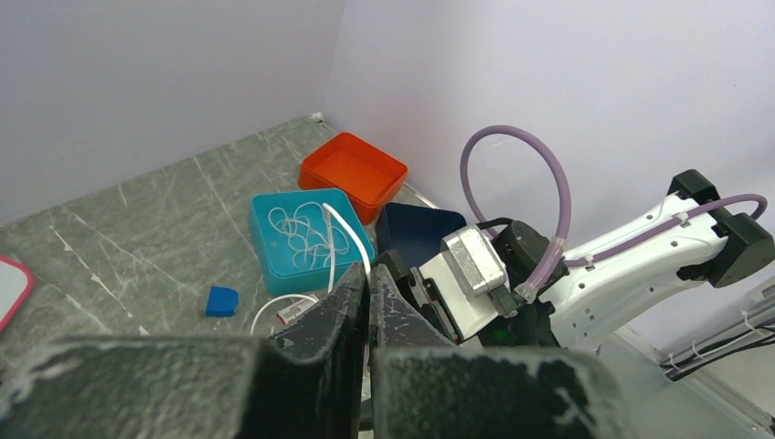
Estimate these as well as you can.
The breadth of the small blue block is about 42 mm.
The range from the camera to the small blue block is 596 mm.
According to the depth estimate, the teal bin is 622 mm from the camera.
